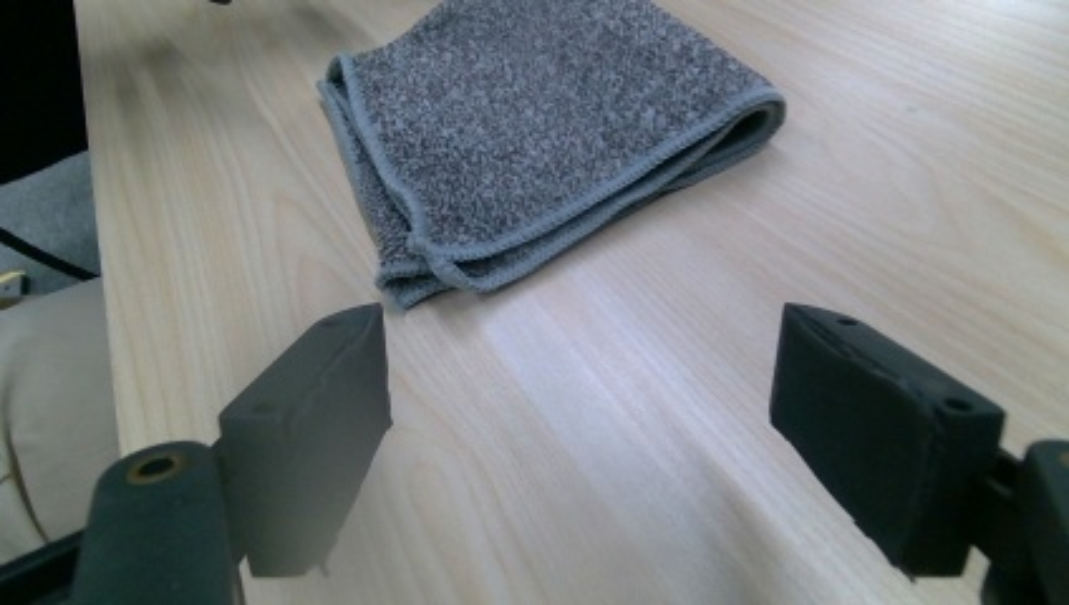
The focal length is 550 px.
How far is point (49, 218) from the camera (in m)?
1.346
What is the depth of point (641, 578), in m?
0.120
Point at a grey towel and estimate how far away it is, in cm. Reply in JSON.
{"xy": [540, 112], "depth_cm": 20.0}
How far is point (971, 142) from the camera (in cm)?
18.1
